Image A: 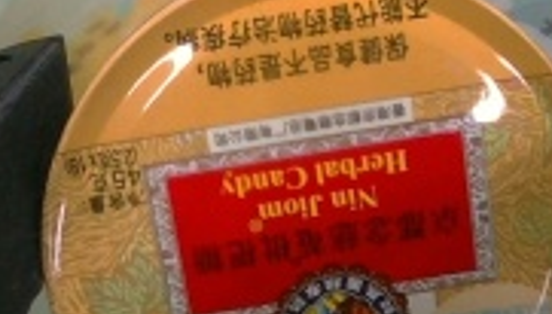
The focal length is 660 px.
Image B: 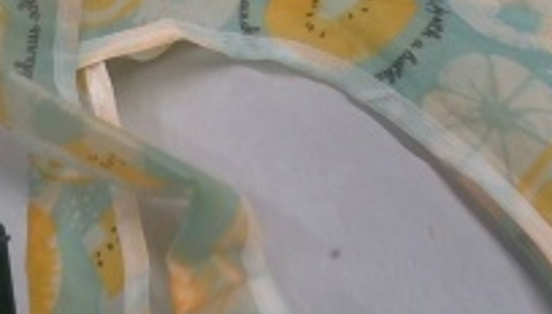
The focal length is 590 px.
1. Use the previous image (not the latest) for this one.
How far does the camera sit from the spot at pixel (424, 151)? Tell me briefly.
Approximately 8.0 centimeters.
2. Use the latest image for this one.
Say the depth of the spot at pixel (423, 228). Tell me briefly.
16.0 centimeters or so.
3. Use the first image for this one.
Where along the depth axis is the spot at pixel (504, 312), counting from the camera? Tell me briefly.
The spot at pixel (504, 312) sits about 8.4 centimeters away.
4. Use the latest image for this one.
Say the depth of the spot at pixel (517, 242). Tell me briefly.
About 15.4 centimeters.
